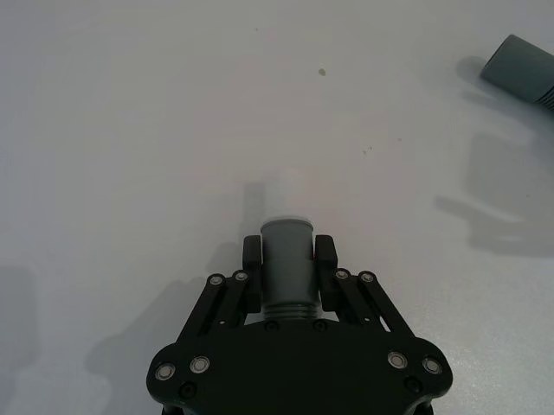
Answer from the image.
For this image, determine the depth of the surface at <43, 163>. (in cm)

19.1 centimeters.

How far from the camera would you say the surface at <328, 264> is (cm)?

16.0 centimeters.

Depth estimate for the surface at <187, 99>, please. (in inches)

9.0 inches.

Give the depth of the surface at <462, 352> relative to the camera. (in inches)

7.3 inches.

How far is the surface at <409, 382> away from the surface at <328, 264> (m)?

0.066 meters.

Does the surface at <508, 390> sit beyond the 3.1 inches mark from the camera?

Yep.

